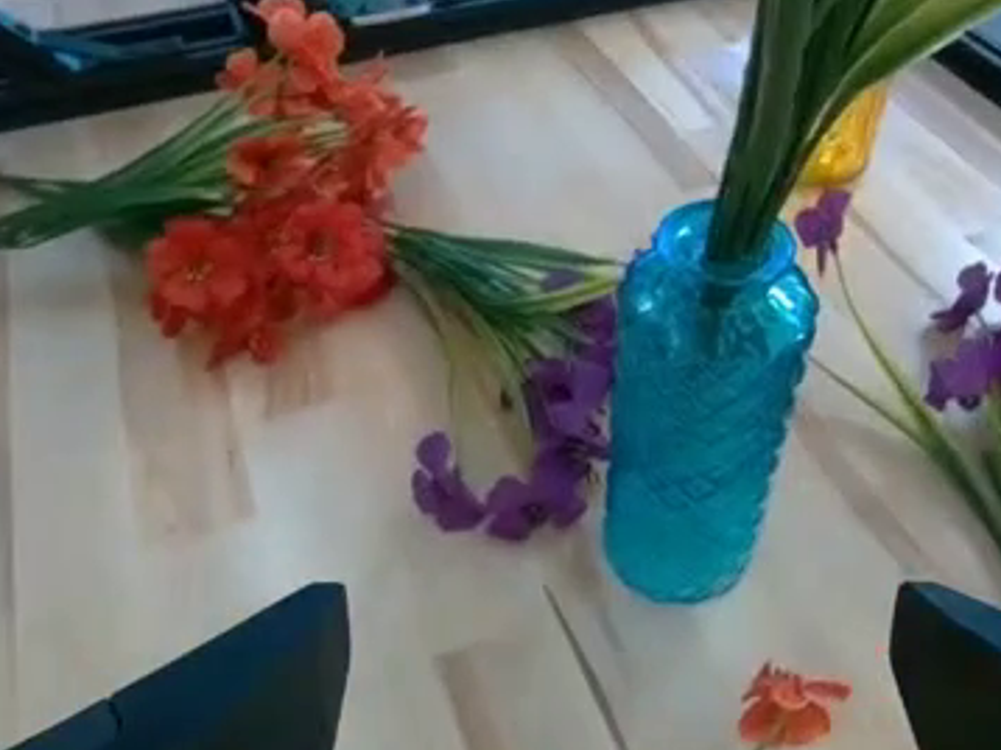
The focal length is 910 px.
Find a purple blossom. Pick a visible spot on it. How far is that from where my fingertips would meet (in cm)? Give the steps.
Where the fingertips would meet: pixel (646, 630), depth ~ 10.9 cm
Purple blossom: pixel (445, 499), depth ~ 33.6 cm
Forward = object depth - fingertip depth = 33.6 - 10.9 = 22.7 cm
Right of the fingertips ~ -5.1 cm
Down from the fingertips ~ -1.0 cm
Total distance = sqrt(forward**2 + right**2 + down**2) = sqrt(22.7**2 + (-5.1)**2 + (-1.0)**2) = 23.3 cm
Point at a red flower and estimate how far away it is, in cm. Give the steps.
Position in the image: (789, 712)
Opposite edges: (744, 698), (831, 720)
Size in pixels = sqrt((831 - 744)**2 + (720 - 698)**2) = 90 px
True size ~ 2.6 cm
Distance = focal length * true size / size in pixels = 910 * 2.6 / 90 = 26.3 cm
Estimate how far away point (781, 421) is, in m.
0.266
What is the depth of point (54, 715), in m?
0.291
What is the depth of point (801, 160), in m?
0.194
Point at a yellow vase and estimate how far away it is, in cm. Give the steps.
Position in the image: (851, 146)
Opposite edges: (822, 185), (886, 90)
Size in pixels = sqrt((886 - 822)**2 + (185 - 90)**2) = 115 px
True size ~ 5.4 cm
Distance = focal length * true size / size in pixels = 910 * 5.4 / 115 = 42.7 cm
